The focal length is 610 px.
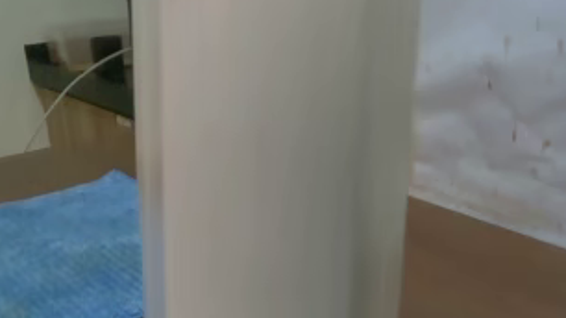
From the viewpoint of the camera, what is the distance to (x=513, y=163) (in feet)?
1.696

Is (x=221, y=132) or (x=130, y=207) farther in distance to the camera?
(x=130, y=207)

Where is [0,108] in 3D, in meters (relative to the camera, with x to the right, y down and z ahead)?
(-0.745, -0.133, 1.586)

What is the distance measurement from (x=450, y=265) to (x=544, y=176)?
4.30 inches

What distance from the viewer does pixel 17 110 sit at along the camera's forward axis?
1.617 meters

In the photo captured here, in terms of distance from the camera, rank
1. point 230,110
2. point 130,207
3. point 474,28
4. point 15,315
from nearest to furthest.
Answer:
point 230,110
point 15,315
point 474,28
point 130,207

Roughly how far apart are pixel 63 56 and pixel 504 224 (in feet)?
4.654

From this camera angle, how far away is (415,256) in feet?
1.597

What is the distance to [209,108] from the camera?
0.175ft

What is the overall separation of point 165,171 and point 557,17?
1.576 feet

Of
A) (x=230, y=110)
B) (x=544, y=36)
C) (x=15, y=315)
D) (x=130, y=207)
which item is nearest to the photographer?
(x=230, y=110)

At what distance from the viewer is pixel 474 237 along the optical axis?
0.513 meters

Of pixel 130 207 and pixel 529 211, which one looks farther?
pixel 130 207

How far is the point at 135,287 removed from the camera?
0.444 m

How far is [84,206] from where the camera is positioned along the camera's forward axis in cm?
60.7

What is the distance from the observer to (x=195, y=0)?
5.3cm

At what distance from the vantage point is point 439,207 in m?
0.576

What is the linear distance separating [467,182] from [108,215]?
0.339 metres

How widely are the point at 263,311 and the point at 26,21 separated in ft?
5.650

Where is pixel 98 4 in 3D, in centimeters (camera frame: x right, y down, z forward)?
(-51.4, -42.6, 171.4)

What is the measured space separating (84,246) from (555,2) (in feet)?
1.389

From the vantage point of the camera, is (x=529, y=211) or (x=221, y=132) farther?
(x=529, y=211)

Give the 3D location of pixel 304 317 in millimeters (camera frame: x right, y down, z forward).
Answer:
(2, 15, 56)
